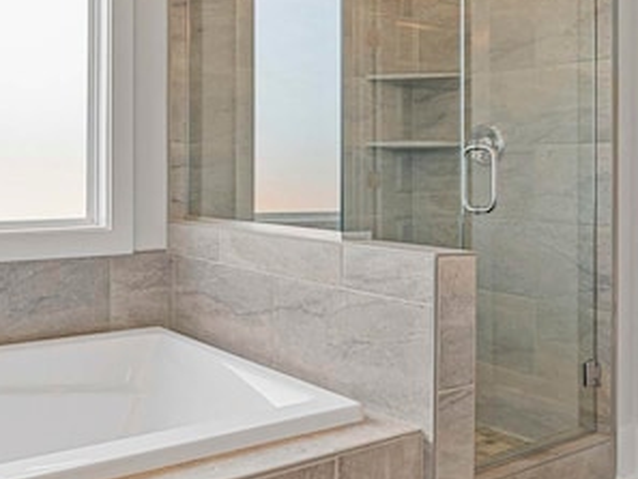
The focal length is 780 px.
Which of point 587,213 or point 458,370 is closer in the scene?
point 458,370

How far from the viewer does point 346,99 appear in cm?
244

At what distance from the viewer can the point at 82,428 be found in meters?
2.33

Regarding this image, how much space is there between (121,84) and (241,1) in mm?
518

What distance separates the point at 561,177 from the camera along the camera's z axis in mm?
2938

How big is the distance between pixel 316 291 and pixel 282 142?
0.61m

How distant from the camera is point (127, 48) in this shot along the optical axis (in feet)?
8.59

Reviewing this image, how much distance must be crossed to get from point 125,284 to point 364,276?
1.01 m

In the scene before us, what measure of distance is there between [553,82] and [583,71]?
117 mm

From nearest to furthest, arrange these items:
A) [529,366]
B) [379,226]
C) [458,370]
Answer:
[458,370] → [379,226] → [529,366]

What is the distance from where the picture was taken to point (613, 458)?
2.95 meters

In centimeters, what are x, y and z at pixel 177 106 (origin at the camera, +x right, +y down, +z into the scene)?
(-52, -48, 276)

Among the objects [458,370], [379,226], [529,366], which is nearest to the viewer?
[458,370]

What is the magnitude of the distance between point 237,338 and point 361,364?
571 millimetres

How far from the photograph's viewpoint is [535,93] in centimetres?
289

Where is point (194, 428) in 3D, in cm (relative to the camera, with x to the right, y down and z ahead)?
(-27, 41, 170)

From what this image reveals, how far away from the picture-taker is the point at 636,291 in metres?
2.96

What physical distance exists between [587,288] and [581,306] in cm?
7

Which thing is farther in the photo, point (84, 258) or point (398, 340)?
point (84, 258)

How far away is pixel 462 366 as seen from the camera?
1.96 metres

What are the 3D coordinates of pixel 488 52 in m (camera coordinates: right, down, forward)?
(0.59, -0.66, 2.82)

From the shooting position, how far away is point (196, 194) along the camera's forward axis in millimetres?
2797
